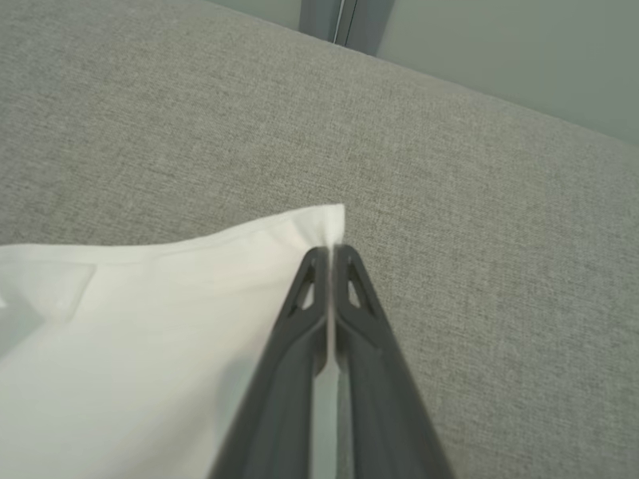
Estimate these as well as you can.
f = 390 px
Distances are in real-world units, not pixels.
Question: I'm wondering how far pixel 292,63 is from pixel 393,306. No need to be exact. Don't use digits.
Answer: one hundred thirty-five millimetres

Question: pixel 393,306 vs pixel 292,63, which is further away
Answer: pixel 292,63

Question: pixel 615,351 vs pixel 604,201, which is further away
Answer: pixel 604,201

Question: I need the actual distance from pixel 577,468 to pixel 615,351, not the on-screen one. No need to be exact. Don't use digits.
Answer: fifty-three millimetres

